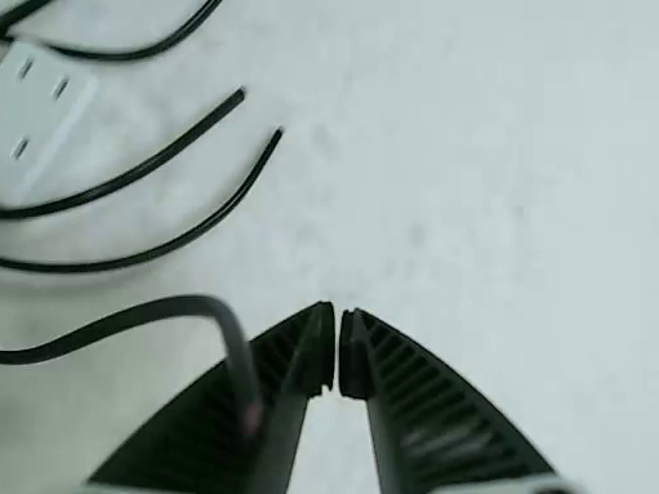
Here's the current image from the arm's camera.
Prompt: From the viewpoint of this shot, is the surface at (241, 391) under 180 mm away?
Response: yep

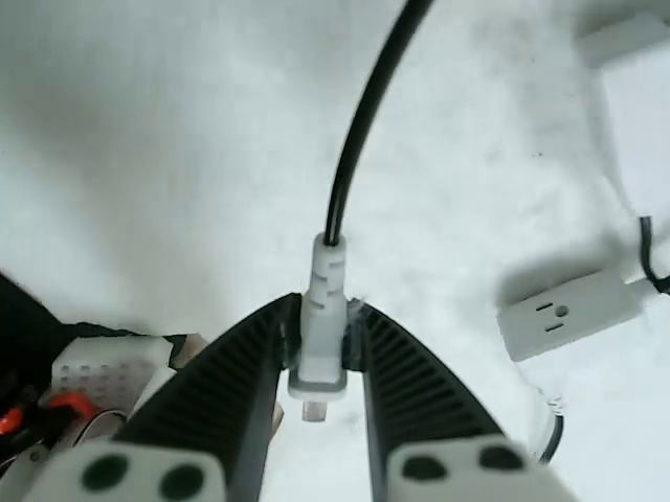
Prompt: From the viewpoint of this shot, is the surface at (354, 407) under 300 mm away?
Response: yep

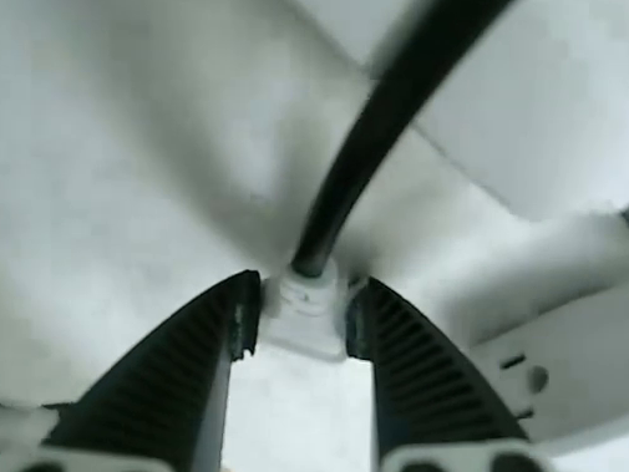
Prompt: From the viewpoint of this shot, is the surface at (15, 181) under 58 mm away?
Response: nope

